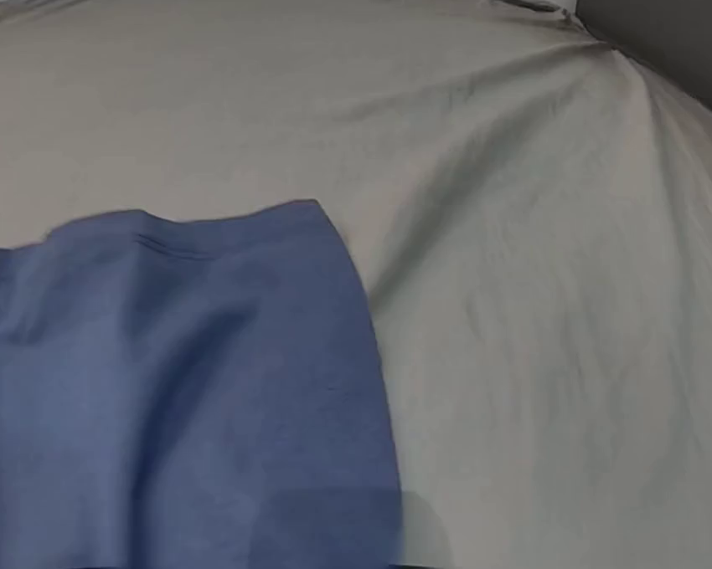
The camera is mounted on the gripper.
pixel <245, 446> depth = 119 mm
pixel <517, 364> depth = 151 mm
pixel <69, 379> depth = 125 mm
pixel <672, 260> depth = 220 mm
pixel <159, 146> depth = 233 mm
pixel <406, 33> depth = 481 mm
